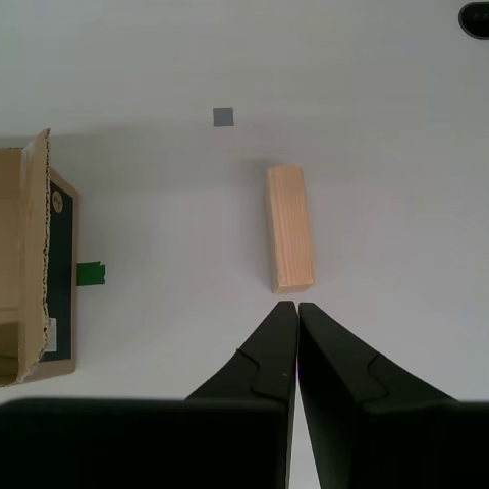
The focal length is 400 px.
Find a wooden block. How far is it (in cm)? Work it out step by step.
Pixel: (291, 250)
Endpoints: (269, 230), (308, 227)
Size in pixels = √((308 - 269)² + (230 - 227)²) = 39 px
True size ≈ 3.9 cm
Depth = focal length × true size / size in pixels = 400 × 3.9 / 39 = 40.0 cm
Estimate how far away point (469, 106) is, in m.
0.51
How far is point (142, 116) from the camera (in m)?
0.47
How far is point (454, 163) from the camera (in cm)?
48.6
